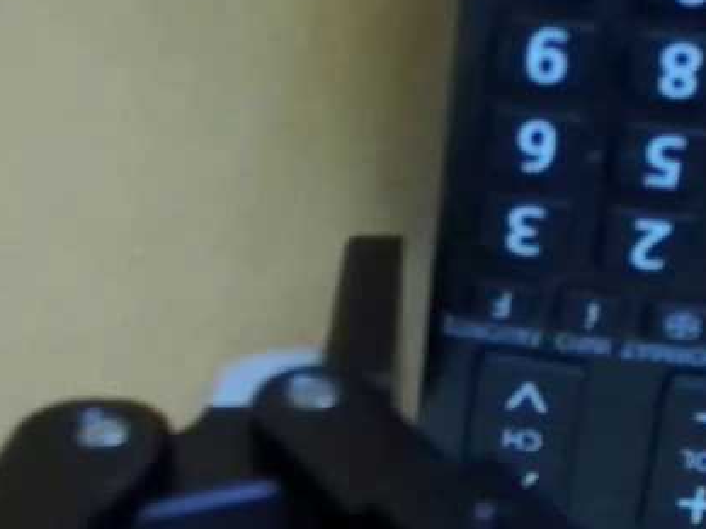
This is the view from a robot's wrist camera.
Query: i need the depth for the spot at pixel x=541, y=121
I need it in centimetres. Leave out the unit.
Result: 13.8
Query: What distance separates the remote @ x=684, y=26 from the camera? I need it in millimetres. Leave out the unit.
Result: 132
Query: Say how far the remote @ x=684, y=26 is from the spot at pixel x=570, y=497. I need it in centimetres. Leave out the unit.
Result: 6.3
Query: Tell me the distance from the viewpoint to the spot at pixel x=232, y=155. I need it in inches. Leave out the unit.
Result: 6.9
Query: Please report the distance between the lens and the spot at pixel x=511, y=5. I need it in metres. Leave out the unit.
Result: 0.134
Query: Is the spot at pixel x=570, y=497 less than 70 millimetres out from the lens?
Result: no
